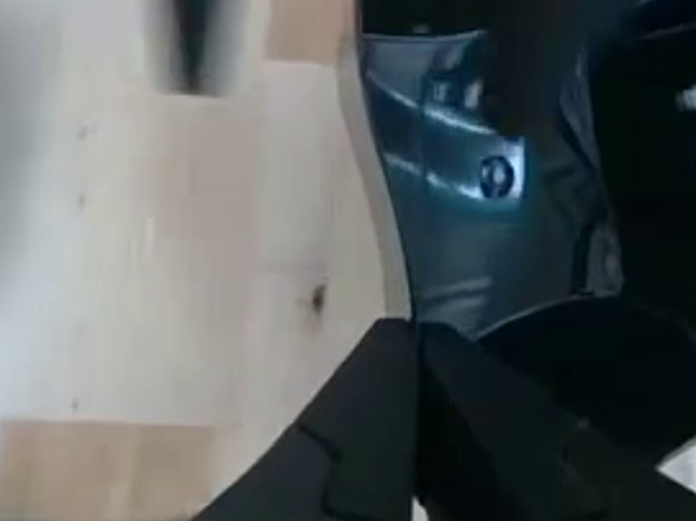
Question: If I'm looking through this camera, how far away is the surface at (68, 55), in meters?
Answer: 0.162

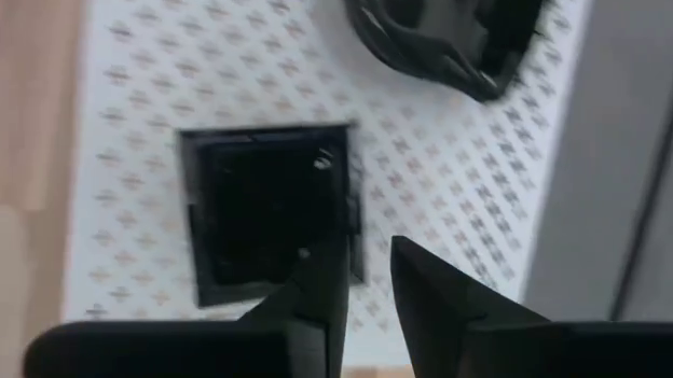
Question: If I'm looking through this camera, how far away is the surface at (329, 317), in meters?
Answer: 0.061

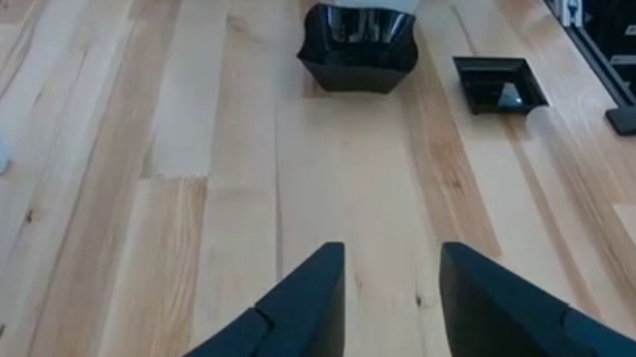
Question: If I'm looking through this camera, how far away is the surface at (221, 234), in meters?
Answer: 0.308

